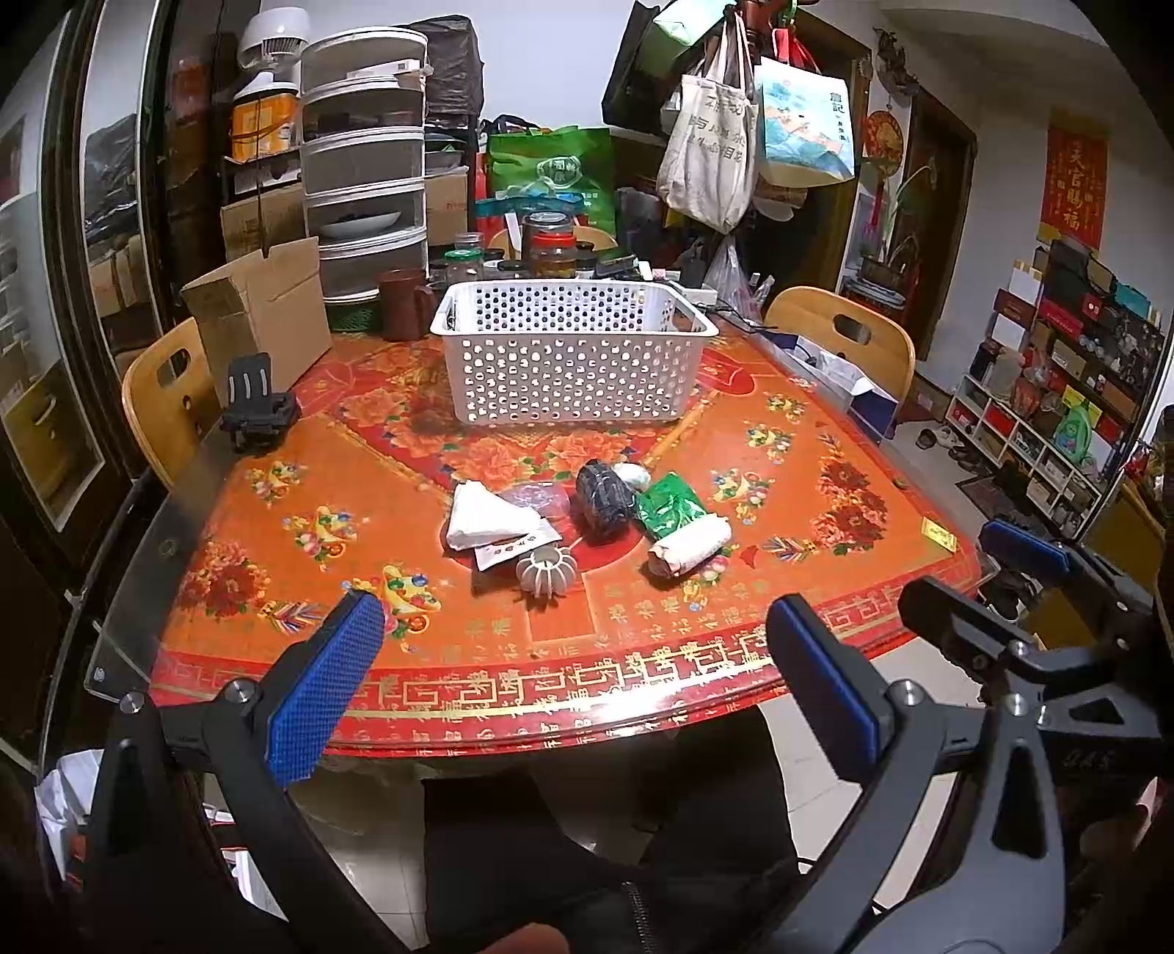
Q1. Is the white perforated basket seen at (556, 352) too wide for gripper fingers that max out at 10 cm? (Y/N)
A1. Y

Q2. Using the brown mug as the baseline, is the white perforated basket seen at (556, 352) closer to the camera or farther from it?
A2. closer

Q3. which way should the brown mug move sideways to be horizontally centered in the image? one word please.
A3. right

